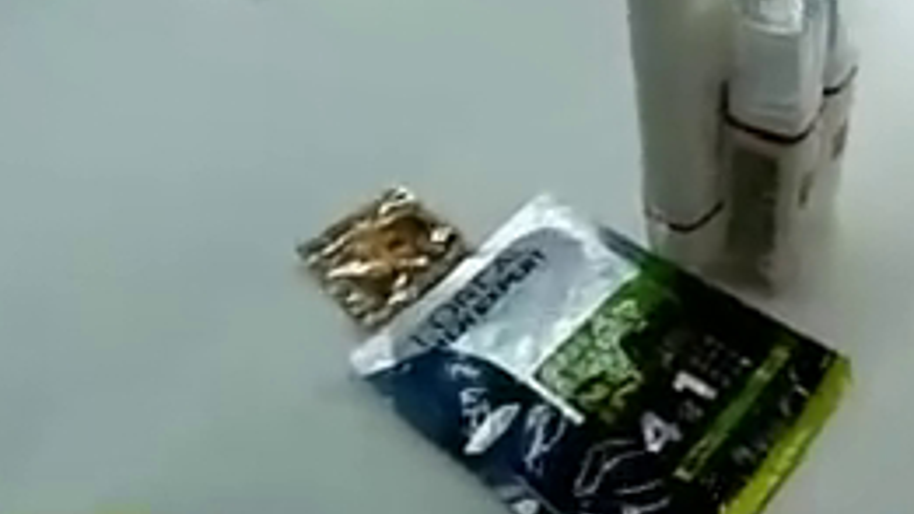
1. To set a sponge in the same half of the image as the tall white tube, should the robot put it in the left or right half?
Right
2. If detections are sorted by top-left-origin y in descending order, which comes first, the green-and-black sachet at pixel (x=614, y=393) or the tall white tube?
The green-and-black sachet
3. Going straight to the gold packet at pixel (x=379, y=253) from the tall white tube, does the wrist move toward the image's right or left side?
Left
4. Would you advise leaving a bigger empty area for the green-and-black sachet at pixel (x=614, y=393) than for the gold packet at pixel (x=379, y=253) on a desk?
Yes
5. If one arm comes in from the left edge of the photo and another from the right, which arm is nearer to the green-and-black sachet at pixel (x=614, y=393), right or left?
Right
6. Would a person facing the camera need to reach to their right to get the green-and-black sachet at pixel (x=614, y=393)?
No
